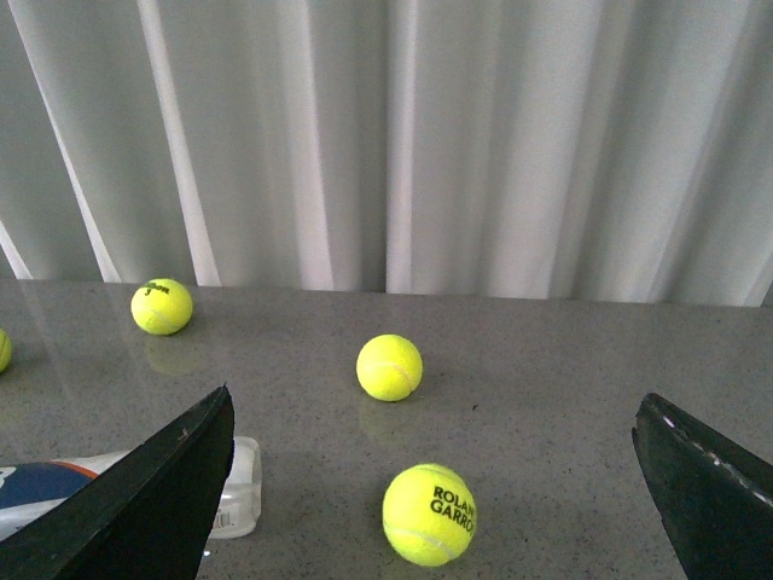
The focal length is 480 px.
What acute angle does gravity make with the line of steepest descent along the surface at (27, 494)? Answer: 72°
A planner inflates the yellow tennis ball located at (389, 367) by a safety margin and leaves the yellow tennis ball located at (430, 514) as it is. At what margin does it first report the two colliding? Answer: 13.5 cm
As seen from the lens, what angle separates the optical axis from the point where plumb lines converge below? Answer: 62°
